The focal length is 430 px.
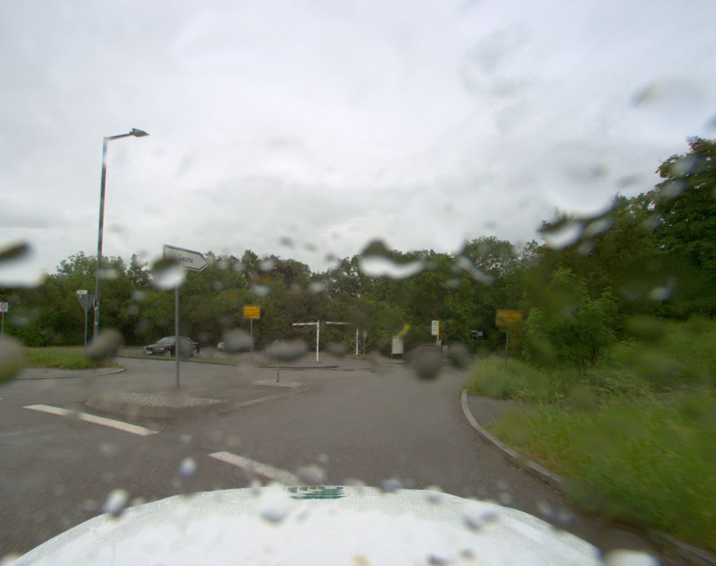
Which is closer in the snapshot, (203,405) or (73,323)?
(203,405)

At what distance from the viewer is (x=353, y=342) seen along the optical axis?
39054 mm

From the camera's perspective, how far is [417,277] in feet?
210

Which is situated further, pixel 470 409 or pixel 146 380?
pixel 146 380

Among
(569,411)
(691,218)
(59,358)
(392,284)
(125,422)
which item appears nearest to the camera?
(569,411)

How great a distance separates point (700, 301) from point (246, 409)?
103ft

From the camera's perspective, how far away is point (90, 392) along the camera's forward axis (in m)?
8.27

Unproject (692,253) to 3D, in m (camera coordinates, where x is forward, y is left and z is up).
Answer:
(31.03, -20.95, 1.63)

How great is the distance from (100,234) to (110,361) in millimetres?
4708

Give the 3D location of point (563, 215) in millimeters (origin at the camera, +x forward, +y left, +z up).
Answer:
(18540, -7825, 2497)

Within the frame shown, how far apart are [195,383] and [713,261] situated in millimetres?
31918

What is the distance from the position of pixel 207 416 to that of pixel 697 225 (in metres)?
34.1

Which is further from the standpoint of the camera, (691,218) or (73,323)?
(73,323)

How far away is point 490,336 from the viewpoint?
74.6 meters

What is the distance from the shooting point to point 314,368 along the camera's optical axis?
69.1 ft

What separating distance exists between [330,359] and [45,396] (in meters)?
20.7

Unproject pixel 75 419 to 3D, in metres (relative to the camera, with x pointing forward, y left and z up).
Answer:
(5.79, 4.19, -1.98)

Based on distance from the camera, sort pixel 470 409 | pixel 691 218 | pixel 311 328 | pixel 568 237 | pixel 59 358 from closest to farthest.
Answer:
pixel 470 409, pixel 59 358, pixel 568 237, pixel 691 218, pixel 311 328

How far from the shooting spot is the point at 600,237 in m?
16.8

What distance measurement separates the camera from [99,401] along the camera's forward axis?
22.8ft

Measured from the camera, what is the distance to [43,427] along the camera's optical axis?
210 inches

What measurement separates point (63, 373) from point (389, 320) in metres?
31.9

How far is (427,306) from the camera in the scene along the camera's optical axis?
200 feet
